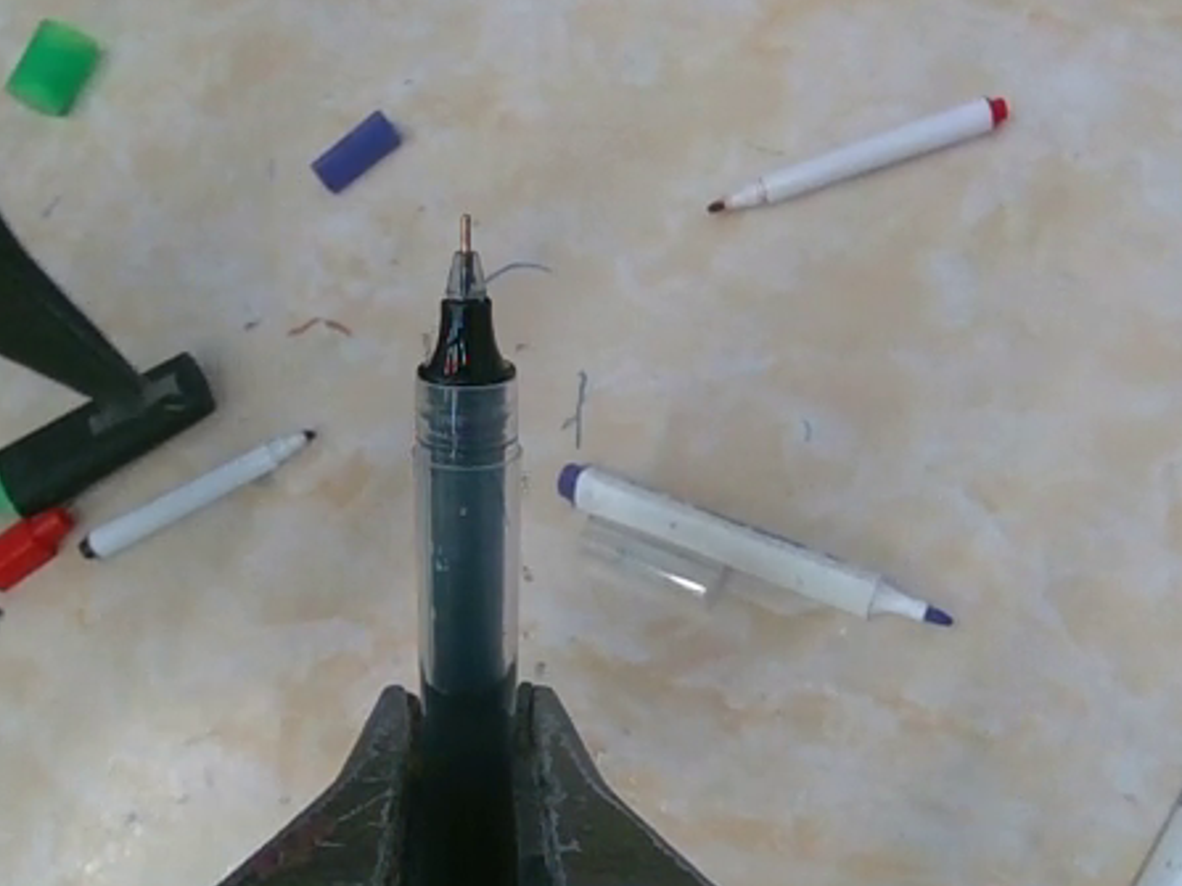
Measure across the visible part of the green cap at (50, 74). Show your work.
Real size ≈ 3.4 cm
Endpoints: (32, 108), (76, 30)
Size in pixels = √((76 - 32)² + (108 - 30)²) = 90 px
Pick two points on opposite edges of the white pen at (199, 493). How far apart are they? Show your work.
Real size ≈ 8.3 cm
Endpoints: (83, 551), (313, 437)
Size in pixels = √((313 - 83)² + (551 - 437)²) = 257 px
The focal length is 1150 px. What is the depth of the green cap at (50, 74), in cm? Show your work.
Depth = focal length · real size / size in pixels = 1150 · 3.4 / 90 = 43.4 cm
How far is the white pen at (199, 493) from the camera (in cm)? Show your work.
Depth = focal length · real size / size in pixels = 1150 · 8.3 / 257 = 37.1 cm
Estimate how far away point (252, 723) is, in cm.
34.2
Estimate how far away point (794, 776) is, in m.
0.296
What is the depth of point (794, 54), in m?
0.359
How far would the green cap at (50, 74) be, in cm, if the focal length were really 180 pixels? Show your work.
Depth = focal length · real size / size in pixels = 180 · 3.4 / 90 = 6.8 cm
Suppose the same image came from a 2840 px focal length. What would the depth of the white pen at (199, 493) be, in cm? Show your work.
Depth = focal length · real size / size in pixels = 2840 · 8.3 / 257 = 91.7 cm
